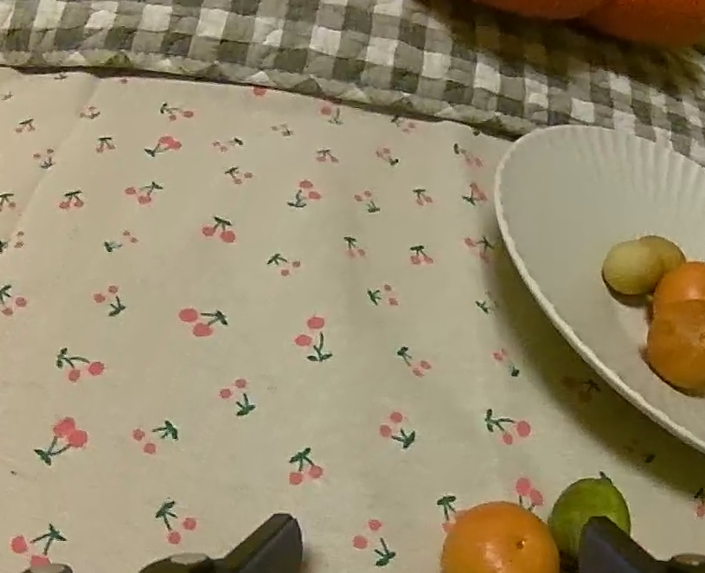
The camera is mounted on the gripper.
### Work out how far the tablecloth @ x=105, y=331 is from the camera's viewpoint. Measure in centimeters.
Around 21.3 cm.

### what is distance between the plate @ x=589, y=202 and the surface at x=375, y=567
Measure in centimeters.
Around 20.6 cm.

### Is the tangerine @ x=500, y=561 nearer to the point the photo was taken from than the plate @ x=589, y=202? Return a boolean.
True

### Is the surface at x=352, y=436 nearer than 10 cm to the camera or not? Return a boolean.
False

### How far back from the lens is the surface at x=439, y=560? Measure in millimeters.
Around 174 mm.

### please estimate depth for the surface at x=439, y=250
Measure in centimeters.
Around 27.7 cm.

